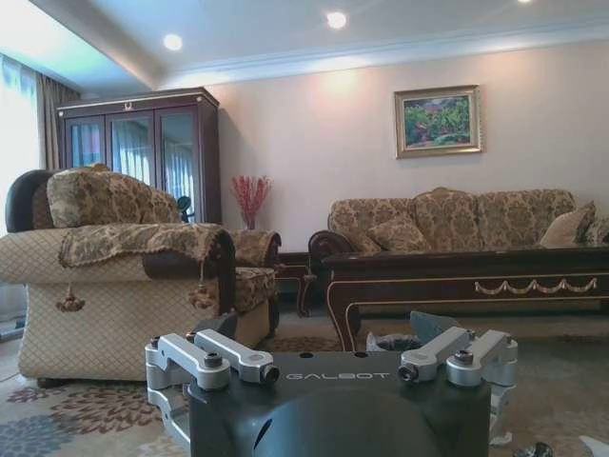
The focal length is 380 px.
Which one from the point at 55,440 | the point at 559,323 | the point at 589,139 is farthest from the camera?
the point at 589,139

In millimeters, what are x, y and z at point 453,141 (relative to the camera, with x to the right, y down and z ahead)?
(1340, -845, 3377)

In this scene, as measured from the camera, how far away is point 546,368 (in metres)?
1.50

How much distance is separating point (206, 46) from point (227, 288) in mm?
2806

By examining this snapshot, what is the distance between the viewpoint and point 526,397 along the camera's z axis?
4.097 ft

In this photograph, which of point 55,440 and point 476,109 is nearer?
point 55,440

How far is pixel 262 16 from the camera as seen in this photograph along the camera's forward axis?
9.909ft

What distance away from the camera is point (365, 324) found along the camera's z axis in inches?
96.42

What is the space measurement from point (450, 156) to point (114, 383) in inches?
121.95

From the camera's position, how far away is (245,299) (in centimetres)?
162.8

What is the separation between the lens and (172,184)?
339.0cm

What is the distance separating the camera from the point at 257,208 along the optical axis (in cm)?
351.1

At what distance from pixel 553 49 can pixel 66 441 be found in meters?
4.26

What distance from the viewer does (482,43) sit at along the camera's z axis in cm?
336.0

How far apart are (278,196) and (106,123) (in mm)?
1737

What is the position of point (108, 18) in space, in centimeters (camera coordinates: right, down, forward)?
(-155.9, -171.1, 293.4)

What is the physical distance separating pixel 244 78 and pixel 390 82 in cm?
142.3

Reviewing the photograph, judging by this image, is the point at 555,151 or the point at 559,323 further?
the point at 555,151

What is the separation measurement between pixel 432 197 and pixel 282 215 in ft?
4.51

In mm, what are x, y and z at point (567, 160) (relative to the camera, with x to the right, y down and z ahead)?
(2277, -647, 3221)

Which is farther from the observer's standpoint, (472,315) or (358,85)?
(358,85)

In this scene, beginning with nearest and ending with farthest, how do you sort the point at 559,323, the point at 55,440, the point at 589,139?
1. the point at 55,440
2. the point at 559,323
3. the point at 589,139

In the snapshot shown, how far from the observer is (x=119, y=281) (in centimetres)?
139.1
